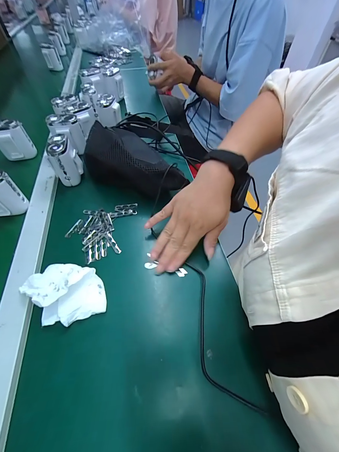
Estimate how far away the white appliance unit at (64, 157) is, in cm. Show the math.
Endpoints: (51, 135), (77, 185)
Physical size ≈ 11.7 cm
Size in the image = √((77 - 51)² + (185 - 135)²) = 56 px
Focal length ≈ 200 px
Distance from the camera = focal length × physical size / size in the image = 200 × 11.7 / 56 = 41.8 cm
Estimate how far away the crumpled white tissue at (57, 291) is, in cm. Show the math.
Endpoints: (19, 291), (105, 291)
Physical size ≈ 12.1 cm
Size in the image = 105 - 19 = 86 px
Distance from the camera = focal length × physical size / size in the image = 200 × 12.1 / 86 = 28.1 cm
